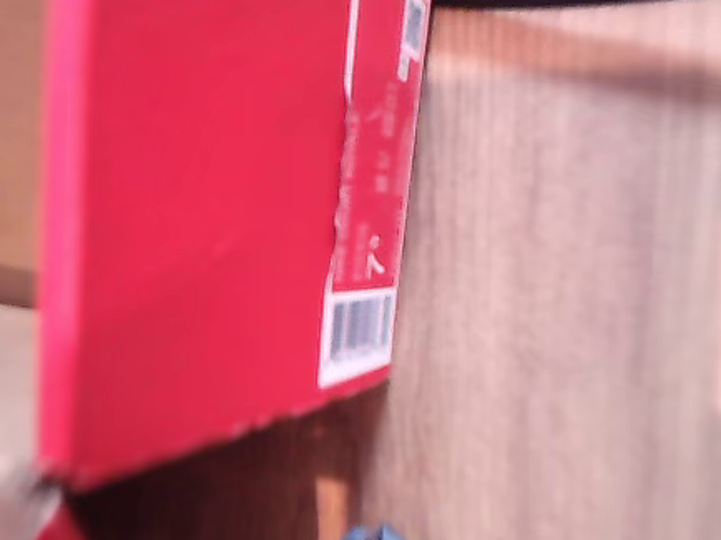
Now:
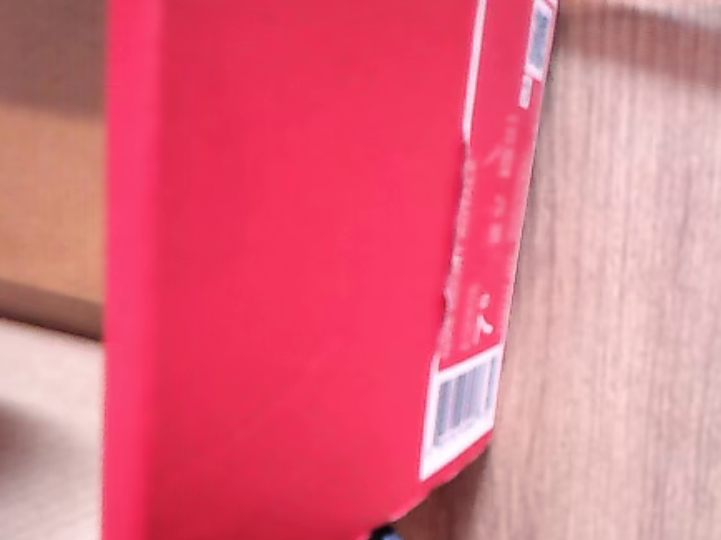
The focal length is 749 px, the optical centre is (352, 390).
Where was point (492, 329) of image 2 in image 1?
[384, 270]
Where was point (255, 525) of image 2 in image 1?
[158, 371]
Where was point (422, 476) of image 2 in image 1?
[321, 383]
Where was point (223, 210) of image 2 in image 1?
[128, 105]
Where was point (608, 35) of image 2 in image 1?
[472, 34]
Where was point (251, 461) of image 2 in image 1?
[155, 315]
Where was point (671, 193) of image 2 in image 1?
[525, 162]
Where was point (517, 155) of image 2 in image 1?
[398, 120]
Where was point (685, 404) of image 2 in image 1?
[541, 339]
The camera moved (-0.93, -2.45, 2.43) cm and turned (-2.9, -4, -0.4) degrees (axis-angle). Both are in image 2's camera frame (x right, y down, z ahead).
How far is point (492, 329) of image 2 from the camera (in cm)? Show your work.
Match in image 1: (384, 270)
Lens distortion: small
Corrected for the turn = (384, 270) rotated by (2.9, 4, 0.4) degrees = (438, 230)
Shift in y = 230 - 329 = -99 px
Pixels from centre = 230 - 390 = -160 px
Depth = (focal length * move down - pixels from centre * move ahead) / shift = (749 * (-2.45) - (-160) * 2.43) / (-99) = (-1835.05 - (-388.8)) / (-99) = -1446.25 / (-99) = 14.6 cm
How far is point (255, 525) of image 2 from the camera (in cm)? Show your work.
Match in image 1: (158, 371)
Lens distortion: small
Corrected for the turn = (158, 371) rotated by (2.9, 4, 0.4) degrees = (213, 332)
Shift in y = 332 - 525 = -193 px
Pixels from centre = 332 - 390 = -58 px
Depth = (focal length * move down - pixels from centre * move ahead) / shift = (749 * (-2.45) - (-58) * 2.43) / (-193) = (-1835.05 - (-140.94)) / (-193) = -1694.11 / (-193) = 8.8 cm
